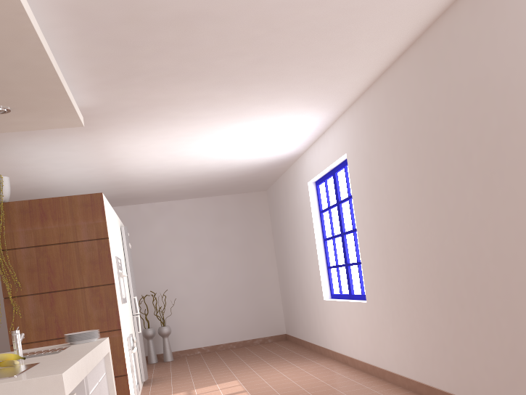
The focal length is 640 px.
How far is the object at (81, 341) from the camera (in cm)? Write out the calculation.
Edge pixels: (66, 341), (99, 338)
Actual size ~ 23.6 cm
Apparent size = sqrt((99 - 66)**2 + (341 - 338)**2) = 33 px
Depth = focal length * actual size / apparent size = 640 * 23.6 / 33 = 457.7 cm
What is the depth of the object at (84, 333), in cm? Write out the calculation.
Edge pixels: (64, 334), (99, 333)
Actual size ~ 24.8 cm
Apparent size = sqrt((99 - 64)**2 + (334 - 333)**2) = 35 px
Depth = focal length * actual size / apparent size = 640 * 24.8 / 35 = 453.5 cm
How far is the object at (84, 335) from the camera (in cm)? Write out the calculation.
Edge pixels: (65, 338), (99, 333)
Actual size ~ 24.6 cm
Apparent size = sqrt((99 - 65)**2 + (338 - 333)**2) = 34 px
Depth = focal length * actual size / apparent size = 640 * 24.6 / 34 = 463.1 cm
